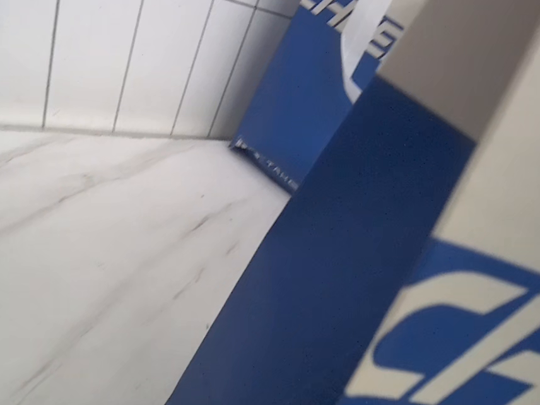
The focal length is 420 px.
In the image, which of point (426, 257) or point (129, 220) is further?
point (129, 220)

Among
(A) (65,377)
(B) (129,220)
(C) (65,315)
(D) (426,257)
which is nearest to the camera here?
(D) (426,257)

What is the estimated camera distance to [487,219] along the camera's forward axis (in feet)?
0.244

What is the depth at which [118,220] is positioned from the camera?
31.3 cm

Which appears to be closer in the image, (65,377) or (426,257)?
(426,257)

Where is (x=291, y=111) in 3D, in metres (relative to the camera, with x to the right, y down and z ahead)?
(0.017, -0.084, 0.452)

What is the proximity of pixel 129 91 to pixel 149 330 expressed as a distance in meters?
0.277

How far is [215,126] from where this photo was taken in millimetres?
553

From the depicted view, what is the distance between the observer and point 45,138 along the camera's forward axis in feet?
1.135

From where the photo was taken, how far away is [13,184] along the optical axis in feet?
0.940

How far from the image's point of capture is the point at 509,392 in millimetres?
89

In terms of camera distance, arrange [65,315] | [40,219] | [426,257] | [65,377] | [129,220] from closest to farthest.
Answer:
1. [426,257]
2. [65,377]
3. [65,315]
4. [40,219]
5. [129,220]

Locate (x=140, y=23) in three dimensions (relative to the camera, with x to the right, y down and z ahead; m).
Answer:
(-0.126, -0.160, 0.412)

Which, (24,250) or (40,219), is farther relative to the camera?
(40,219)

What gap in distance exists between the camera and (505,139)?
2.80 inches

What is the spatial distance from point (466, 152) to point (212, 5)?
1.401 ft

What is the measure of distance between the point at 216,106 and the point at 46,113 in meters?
0.209

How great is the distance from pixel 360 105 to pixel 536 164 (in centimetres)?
3.7

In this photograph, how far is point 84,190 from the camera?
1.051 ft

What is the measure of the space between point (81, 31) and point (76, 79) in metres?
0.042

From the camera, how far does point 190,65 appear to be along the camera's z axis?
478 millimetres

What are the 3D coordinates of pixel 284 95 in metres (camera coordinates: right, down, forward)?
(0.010, -0.099, 0.453)

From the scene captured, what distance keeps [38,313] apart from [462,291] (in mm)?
222
